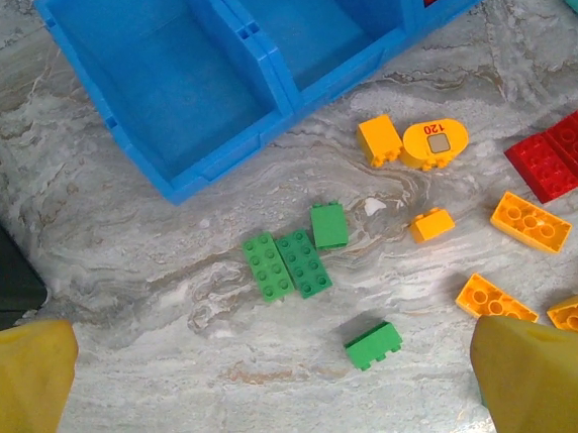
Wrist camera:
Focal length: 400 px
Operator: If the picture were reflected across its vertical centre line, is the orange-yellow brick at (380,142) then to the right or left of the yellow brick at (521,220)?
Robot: right
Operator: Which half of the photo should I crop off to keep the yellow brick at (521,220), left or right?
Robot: left
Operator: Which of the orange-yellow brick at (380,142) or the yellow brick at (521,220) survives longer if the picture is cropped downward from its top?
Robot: the yellow brick
